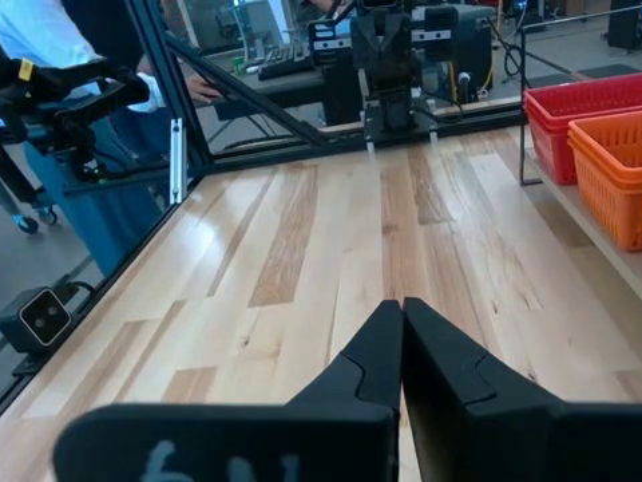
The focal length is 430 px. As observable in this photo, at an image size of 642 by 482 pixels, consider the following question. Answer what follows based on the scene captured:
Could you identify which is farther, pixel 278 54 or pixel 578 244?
pixel 278 54

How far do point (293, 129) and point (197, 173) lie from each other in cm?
19.3

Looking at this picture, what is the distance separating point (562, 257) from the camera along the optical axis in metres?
0.388

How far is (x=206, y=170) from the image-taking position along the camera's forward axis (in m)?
0.809

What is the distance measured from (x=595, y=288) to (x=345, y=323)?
21.5cm

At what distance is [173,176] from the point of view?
0.738 m

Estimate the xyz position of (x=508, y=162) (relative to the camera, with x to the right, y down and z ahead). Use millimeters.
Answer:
(265, -110, 590)

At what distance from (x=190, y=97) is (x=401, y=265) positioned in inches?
20.50

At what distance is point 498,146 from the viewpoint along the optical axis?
2.117 feet

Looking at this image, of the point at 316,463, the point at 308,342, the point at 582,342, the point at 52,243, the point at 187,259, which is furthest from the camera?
the point at 52,243

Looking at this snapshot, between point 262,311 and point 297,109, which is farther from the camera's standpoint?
point 297,109

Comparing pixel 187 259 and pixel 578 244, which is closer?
pixel 578 244

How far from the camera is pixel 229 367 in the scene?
1.214 feet

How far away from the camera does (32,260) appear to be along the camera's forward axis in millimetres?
2805

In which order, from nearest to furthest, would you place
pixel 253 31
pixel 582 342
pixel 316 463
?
pixel 316 463, pixel 582 342, pixel 253 31

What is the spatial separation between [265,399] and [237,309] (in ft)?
0.408

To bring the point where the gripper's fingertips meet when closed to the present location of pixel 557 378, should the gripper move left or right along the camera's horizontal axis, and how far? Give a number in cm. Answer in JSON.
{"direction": "right", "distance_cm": 14.2}

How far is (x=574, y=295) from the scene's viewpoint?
13.57 inches

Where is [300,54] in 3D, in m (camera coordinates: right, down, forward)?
(-0.056, -0.532, 1.248)

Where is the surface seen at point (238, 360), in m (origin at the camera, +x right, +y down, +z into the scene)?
(-0.069, 0.101, 0.373)

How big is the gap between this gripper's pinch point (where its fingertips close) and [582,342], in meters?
0.266

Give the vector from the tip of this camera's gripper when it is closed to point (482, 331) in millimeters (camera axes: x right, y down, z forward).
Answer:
(109, 53, 228)

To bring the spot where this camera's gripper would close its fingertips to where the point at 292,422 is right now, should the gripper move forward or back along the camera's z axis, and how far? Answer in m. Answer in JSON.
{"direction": "back", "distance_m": 0.072}

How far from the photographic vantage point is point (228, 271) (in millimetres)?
504

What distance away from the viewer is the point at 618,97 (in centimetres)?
41.7

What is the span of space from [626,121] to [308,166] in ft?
1.609

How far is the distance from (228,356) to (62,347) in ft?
0.612
